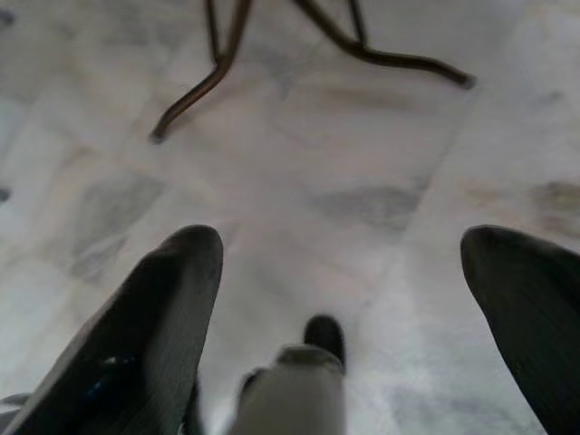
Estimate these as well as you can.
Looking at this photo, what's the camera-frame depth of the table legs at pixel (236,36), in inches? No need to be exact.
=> 21 inches.
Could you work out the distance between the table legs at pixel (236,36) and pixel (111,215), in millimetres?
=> 482 millimetres.
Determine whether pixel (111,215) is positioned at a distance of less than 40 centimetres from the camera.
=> No.
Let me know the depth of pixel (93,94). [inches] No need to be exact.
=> 34 inches.
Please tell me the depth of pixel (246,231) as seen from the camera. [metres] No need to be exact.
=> 0.72 metres.
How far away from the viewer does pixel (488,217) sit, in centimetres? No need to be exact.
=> 63 centimetres.
